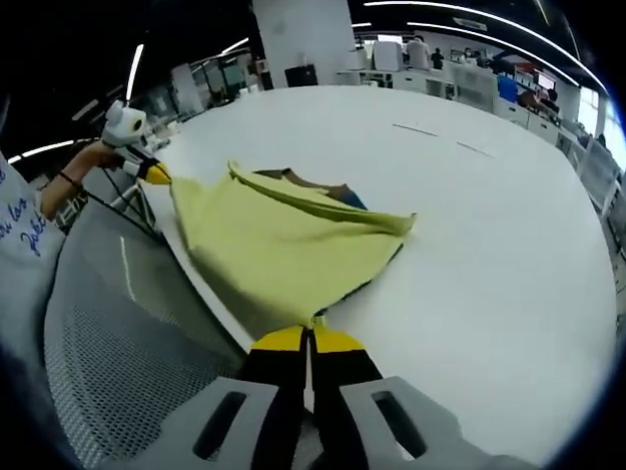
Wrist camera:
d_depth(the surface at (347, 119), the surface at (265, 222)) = 27.4 centimeters
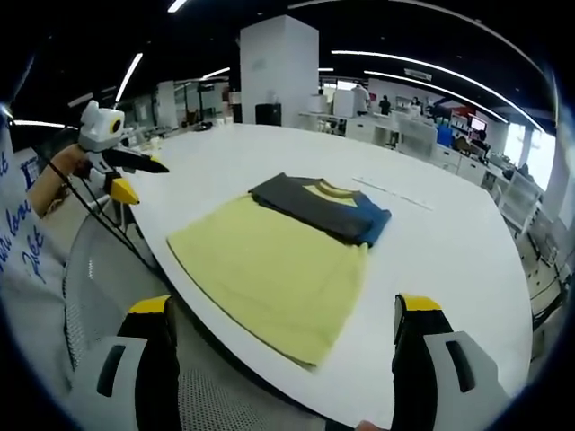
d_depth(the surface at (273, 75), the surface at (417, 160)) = 156.0 centimeters
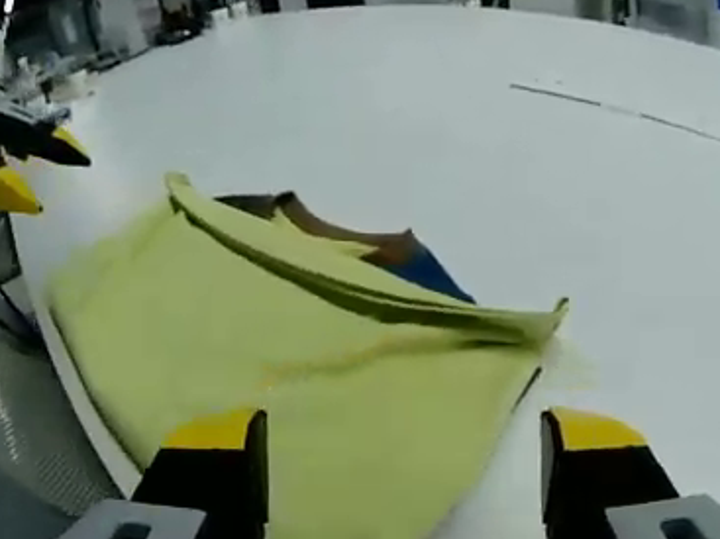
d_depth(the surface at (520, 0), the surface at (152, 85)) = 97.6 centimeters
